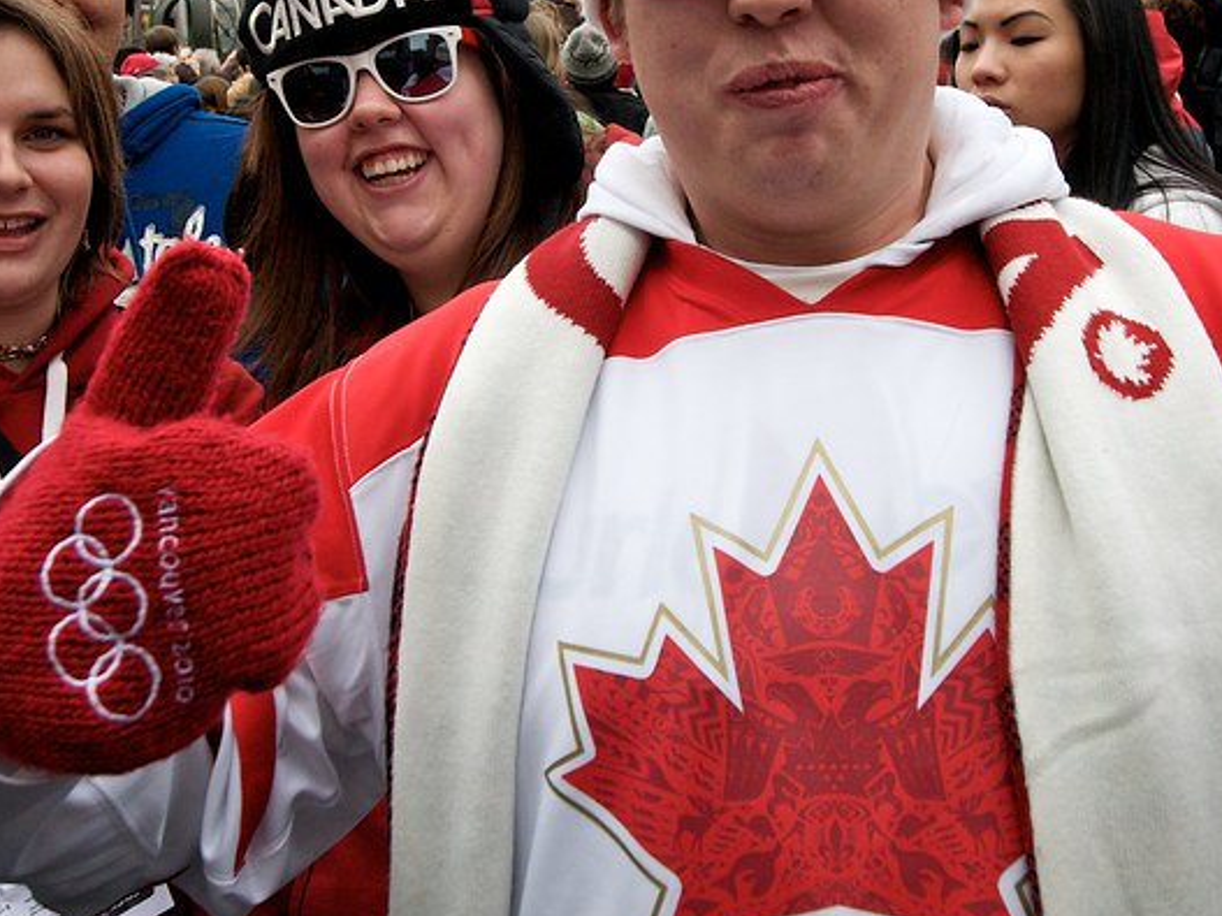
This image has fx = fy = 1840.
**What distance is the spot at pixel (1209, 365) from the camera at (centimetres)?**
I'd say 79.2 centimetres.

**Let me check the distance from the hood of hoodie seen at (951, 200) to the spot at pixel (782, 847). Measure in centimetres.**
30.9 centimetres

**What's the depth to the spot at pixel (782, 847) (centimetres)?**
Roughly 76.2 centimetres.

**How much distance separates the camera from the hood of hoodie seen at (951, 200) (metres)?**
Estimated at 0.877 metres.

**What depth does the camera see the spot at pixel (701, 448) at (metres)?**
Looks like 0.828 metres.

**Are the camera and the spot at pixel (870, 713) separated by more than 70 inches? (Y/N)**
N

